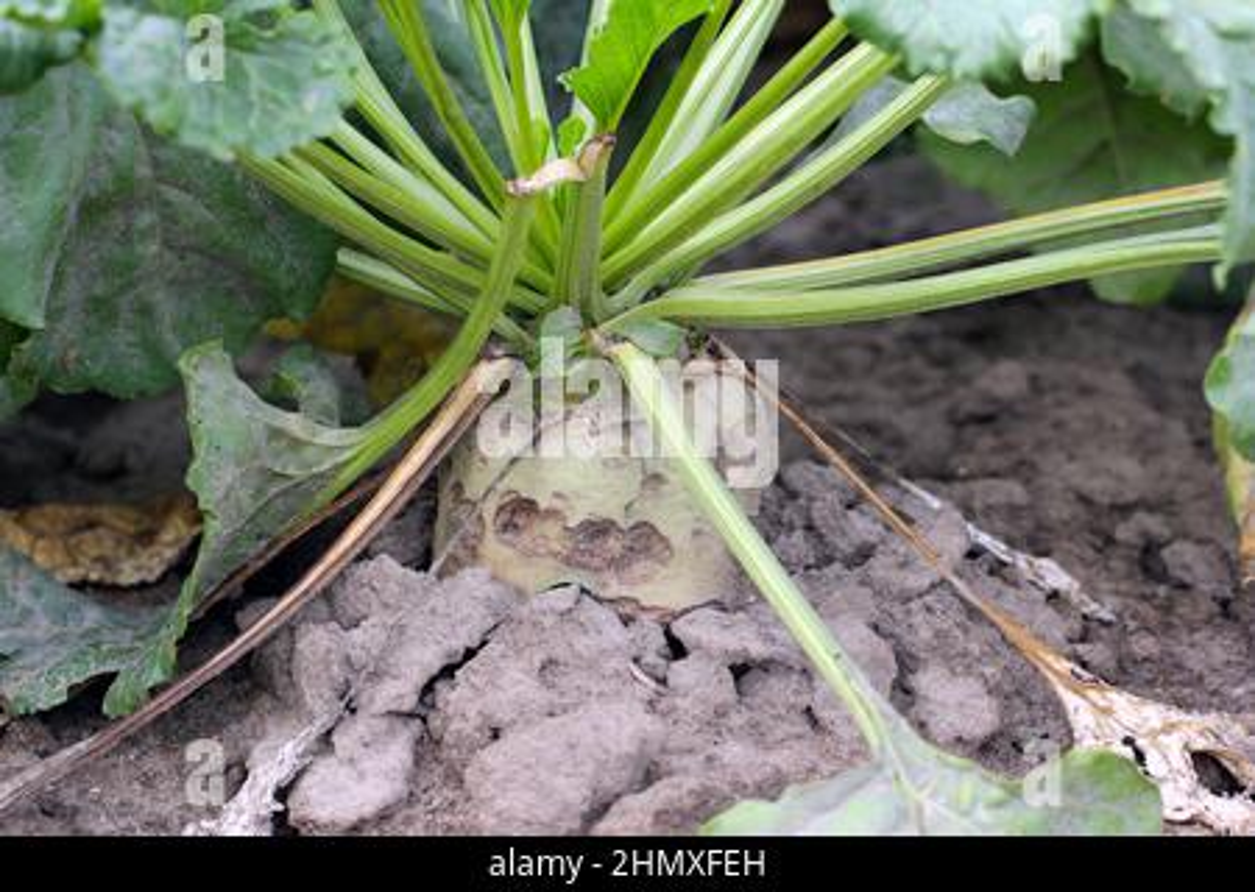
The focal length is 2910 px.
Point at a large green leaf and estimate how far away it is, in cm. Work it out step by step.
Position in the image: (957, 804)
Endpoints: (706, 826), (1158, 798)
Size in the image = sqrt((1158 - 706)^2 + (826 - 798)^2) = 453 px
Real size ≈ 13.0 cm
Distance = focal length * real size / size in the image = 2910 * 13.0 / 453 = 83.5 cm
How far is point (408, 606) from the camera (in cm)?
94.4
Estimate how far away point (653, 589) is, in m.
0.964
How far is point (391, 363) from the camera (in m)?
1.151
